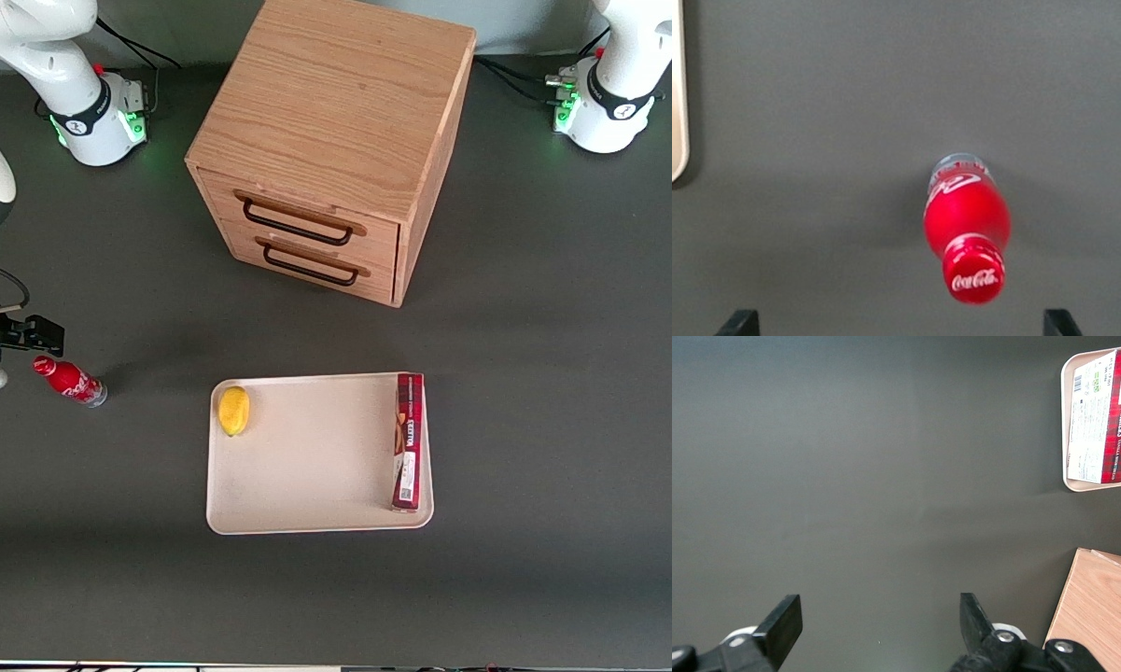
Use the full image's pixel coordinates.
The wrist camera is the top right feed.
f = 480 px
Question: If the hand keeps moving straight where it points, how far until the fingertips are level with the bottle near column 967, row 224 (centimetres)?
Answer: 9.3cm

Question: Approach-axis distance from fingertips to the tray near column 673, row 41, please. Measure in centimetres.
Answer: 23.6cm

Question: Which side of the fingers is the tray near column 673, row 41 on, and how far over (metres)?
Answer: Left: 0.190m

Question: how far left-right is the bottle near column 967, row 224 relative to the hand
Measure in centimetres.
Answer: Right: 3.0cm

